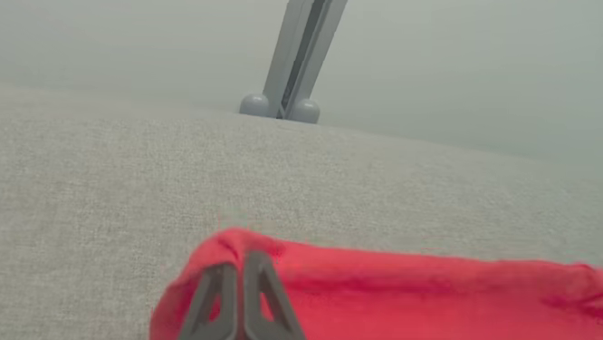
Report the depth difference of point <550, 232> with respect to point <213, 160>. No need to be exact. Answer: ~46 millimetres
How far away from the viewer does point <395, 124> sit? No need to be exact. Answer: ~712 millimetres
Find how much deeper point <315, 82> is than point <147, 283> in this image. No need to be exact. Answer: ~465 millimetres
More than 900 millimetres between the camera and point <532, 181>? Answer: nope
Quick check: how far is point <556, 204> from point <395, 124>? No need to be exact. Answer: ~364 millimetres
In this picture, how far from the camera is point <556, 204>? No need to be exact. Answer: ~365 millimetres
Kindly provide the distance between point <532, 181> and point <147, 283>. No need to be exact. Answer: ~331 millimetres
